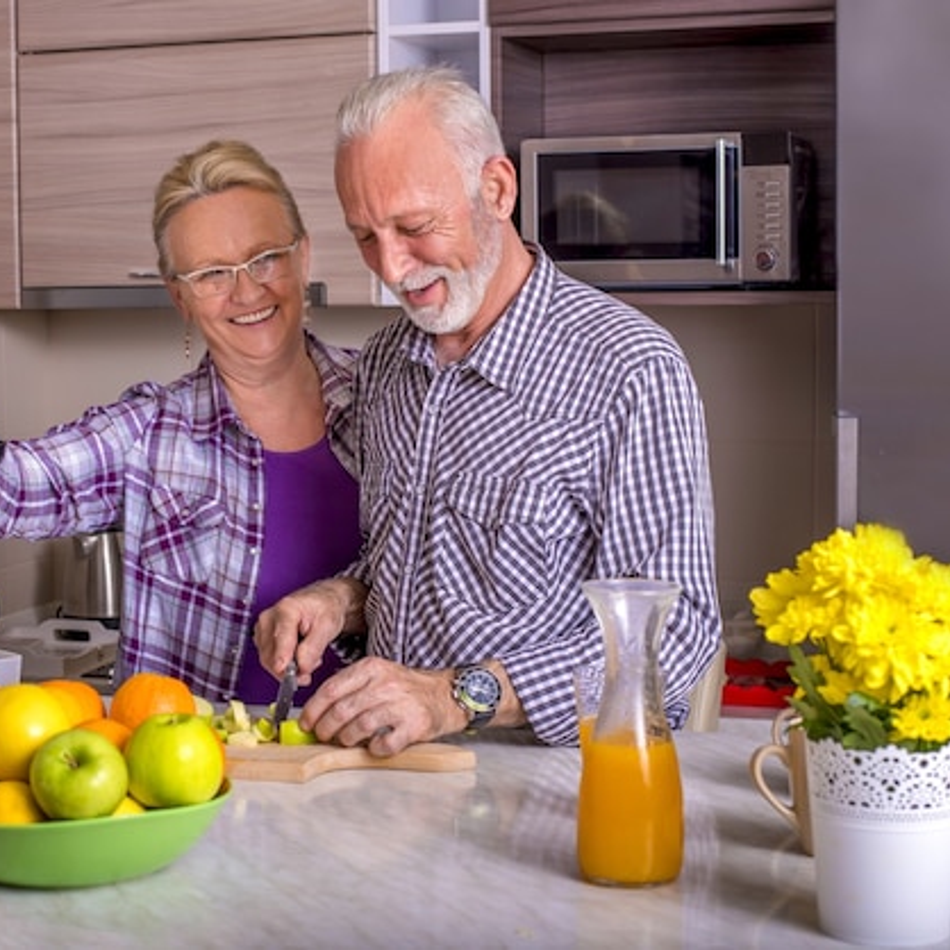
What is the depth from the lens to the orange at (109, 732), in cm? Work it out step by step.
Edge pixels: (78, 725), (124, 751)
Actual span across the view ≈ 4.2 cm
Span in pixels = √((124 - 78)² + (751 - 725)²) = 53 px
Focal length ≈ 2010 px
Depth = focal length × actual span / span in pixels = 2010 × 4.2 / 53 = 159.3 cm
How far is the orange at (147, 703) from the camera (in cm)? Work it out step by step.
Edge pixels: (109, 717), (194, 695)
Actual span across the view ≈ 7.9 cm
Span in pixels = √((194 - 109)² + (717 - 695)²) = 88 px
Depth = focal length × actual span / span in pixels = 2010 × 7.9 / 88 = 180.4 cm
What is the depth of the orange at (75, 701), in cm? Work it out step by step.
Edge pixels: (39, 684), (104, 717)
Actual span across the view ≈ 6.3 cm
Span in pixels = √((104 - 39)² + (717 - 684)²) = 73 px
Depth = focal length × actual span / span in pixels = 2010 × 6.3 / 73 = 173.5 cm
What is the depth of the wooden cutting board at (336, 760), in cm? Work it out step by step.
Edge pixels: (227, 762), (476, 762)
Actual span across the view ≈ 23.3 cm
Span in pixels = 476 - 227 = 249 px
Depth = focal length × actual span / span in pixels = 2010 × 23.3 / 249 = 188.1 cm
